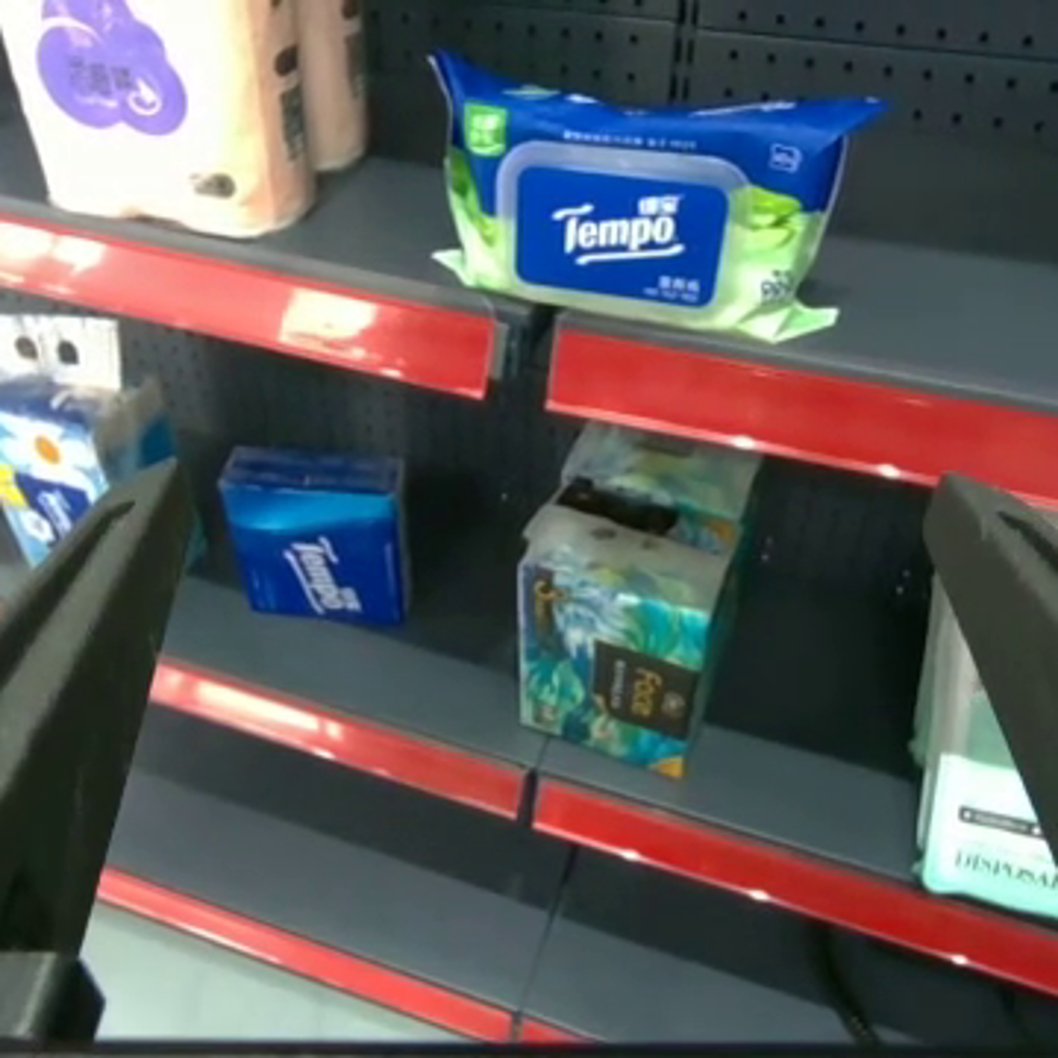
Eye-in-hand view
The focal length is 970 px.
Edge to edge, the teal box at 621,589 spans 14 cm.
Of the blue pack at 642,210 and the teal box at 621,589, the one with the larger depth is the teal box.
